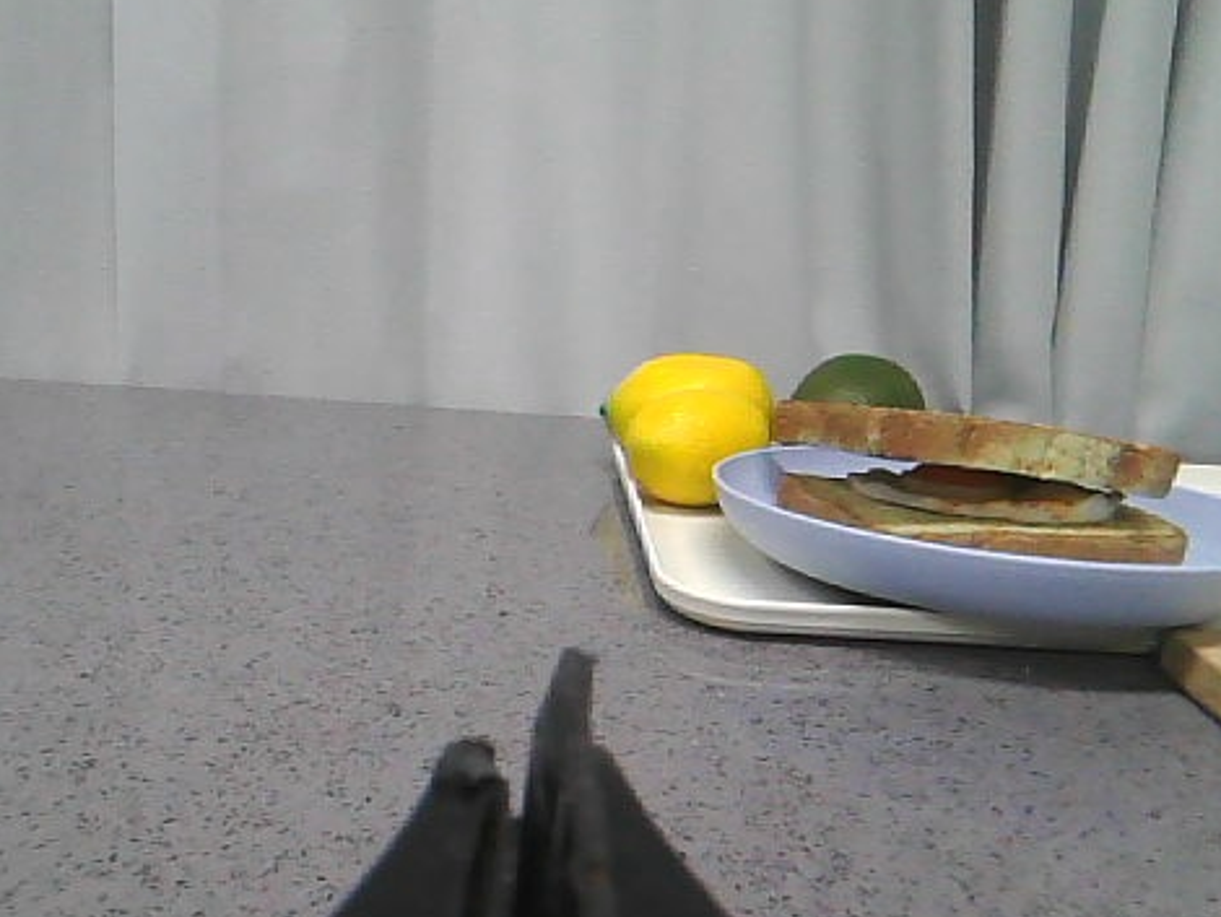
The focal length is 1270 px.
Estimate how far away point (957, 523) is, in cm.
48.8
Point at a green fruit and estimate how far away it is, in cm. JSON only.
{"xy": [861, 380], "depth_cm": 63.6}
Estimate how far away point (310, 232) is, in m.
0.746
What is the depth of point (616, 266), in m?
0.763
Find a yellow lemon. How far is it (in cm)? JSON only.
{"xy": [689, 429], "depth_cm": 57.8}
